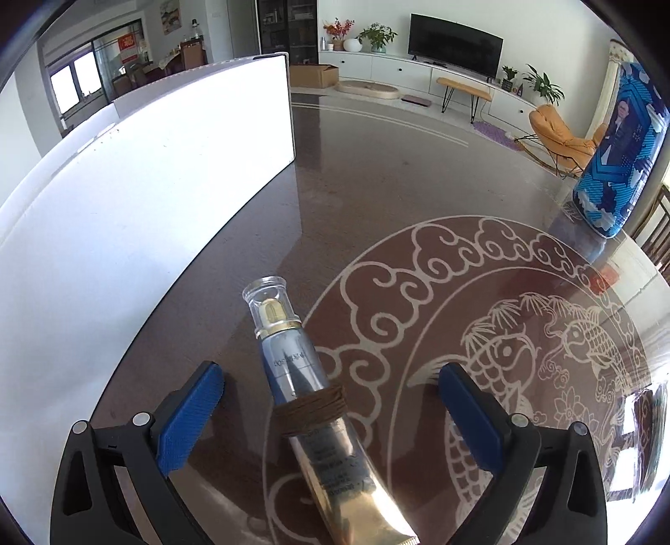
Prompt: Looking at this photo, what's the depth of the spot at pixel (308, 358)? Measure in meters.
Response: 0.097 m.

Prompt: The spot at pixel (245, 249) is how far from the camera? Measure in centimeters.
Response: 15.7 cm.

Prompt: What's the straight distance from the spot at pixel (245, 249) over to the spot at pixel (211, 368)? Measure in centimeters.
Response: 8.2 cm.

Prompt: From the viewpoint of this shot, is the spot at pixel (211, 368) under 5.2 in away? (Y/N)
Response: Y.

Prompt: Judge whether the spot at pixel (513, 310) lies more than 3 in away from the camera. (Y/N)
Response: Y.

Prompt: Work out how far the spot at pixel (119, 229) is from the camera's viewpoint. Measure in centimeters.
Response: 9.2 cm.

